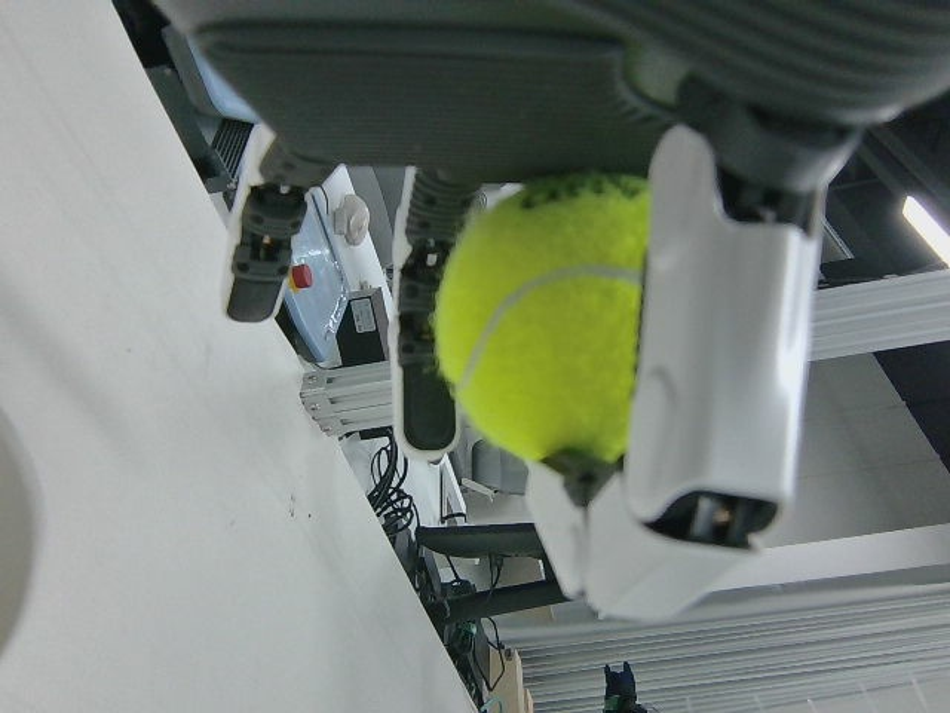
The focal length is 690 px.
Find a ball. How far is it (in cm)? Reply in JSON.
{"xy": [557, 318], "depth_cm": 10.9}
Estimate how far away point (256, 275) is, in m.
0.177
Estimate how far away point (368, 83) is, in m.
0.089
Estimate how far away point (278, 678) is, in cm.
52.7
